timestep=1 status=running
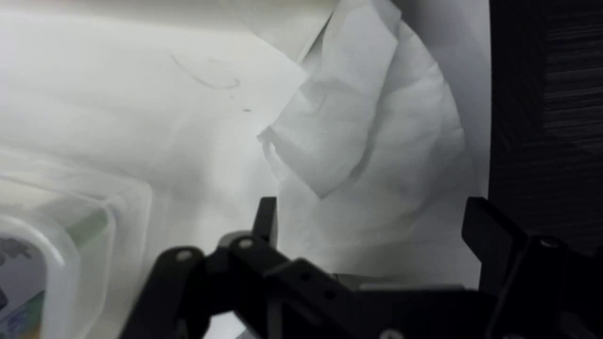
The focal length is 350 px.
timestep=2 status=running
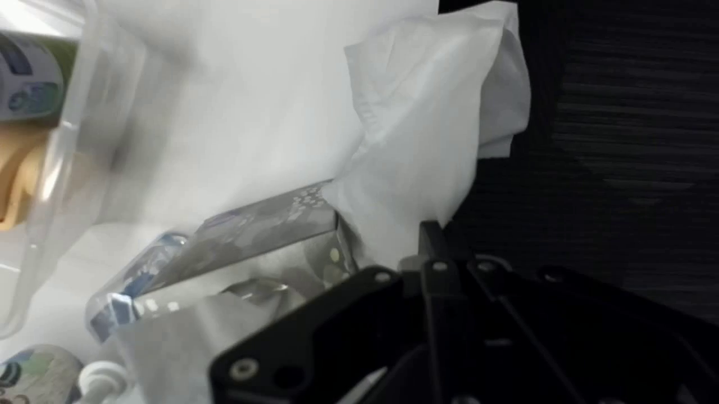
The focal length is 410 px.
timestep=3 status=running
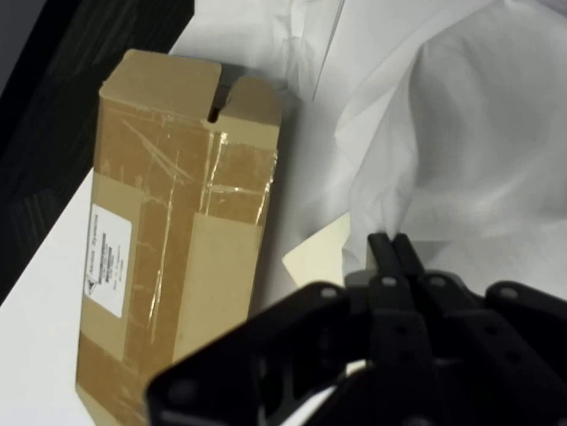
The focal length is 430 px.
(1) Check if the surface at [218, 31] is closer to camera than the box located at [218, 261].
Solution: No.
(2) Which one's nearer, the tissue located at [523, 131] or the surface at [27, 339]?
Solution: tissue located at [523, 131]
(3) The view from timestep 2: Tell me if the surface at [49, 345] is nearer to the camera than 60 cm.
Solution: Yes.
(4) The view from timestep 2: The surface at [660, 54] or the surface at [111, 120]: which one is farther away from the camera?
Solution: surface at [660, 54]
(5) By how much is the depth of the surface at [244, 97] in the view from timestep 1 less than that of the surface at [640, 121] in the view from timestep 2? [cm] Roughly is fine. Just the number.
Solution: 96
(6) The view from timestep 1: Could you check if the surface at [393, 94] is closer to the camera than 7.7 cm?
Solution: No.
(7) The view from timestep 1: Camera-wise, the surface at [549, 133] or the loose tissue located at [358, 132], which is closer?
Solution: loose tissue located at [358, 132]
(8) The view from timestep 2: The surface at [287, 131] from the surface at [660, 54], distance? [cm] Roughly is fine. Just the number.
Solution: 122
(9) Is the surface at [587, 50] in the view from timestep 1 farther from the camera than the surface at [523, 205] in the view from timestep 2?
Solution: No.
